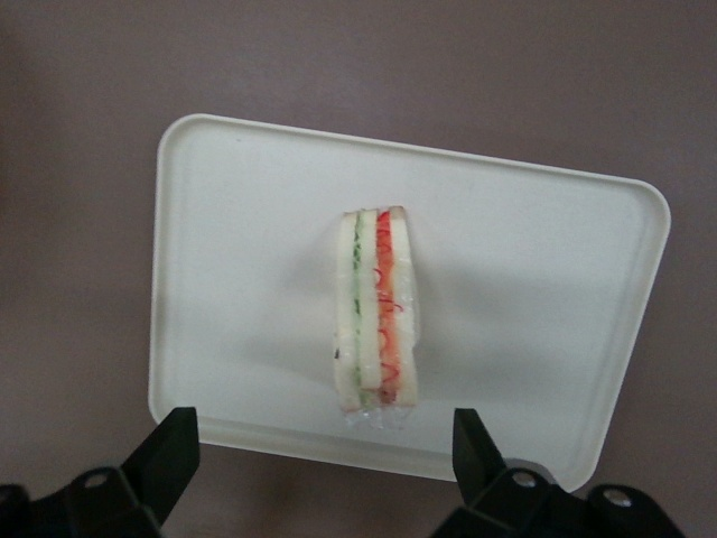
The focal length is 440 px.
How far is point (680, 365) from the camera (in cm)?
34.8
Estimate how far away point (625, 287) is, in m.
0.335
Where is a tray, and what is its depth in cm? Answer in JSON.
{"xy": [527, 270], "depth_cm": 33.5}
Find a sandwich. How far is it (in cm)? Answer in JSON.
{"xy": [380, 319], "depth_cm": 26.8}
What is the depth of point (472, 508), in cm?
8.9
